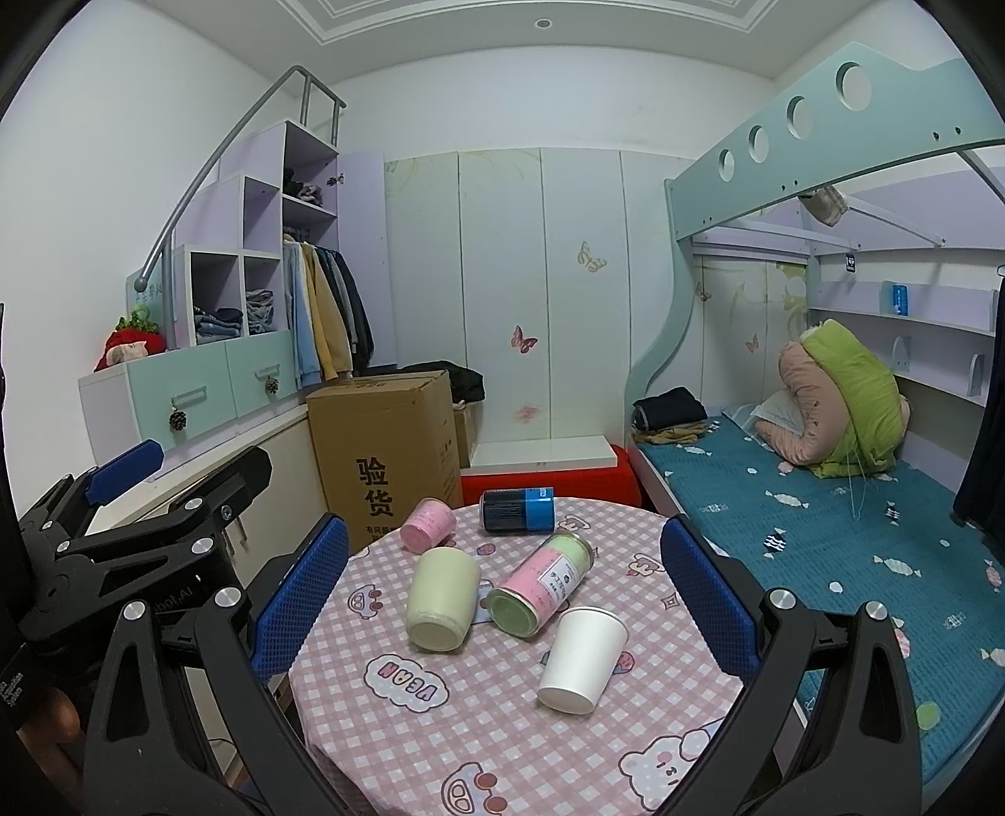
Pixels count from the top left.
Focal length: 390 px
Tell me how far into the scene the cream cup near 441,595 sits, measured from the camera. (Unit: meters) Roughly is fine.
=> Depth: 0.36 m.
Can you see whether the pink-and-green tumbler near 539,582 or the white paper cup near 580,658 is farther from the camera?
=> The farther one is the pink-and-green tumbler.
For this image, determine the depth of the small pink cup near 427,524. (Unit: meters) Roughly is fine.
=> The camera is 0.53 m from the small pink cup near 427,524.
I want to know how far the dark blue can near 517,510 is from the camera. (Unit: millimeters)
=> Estimated at 559 mm.
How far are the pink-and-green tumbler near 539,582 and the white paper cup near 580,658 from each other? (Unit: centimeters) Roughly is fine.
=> The distance is about 11 cm.
